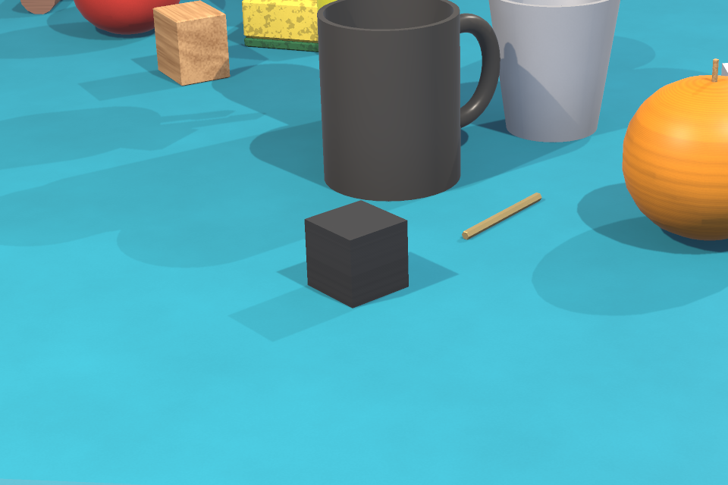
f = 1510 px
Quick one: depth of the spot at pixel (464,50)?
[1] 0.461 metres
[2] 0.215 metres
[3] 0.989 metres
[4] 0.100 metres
[3]

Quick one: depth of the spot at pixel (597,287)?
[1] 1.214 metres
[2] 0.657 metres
[2]

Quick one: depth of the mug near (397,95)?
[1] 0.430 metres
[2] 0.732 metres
[2]

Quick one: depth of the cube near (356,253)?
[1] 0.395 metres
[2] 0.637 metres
[2]

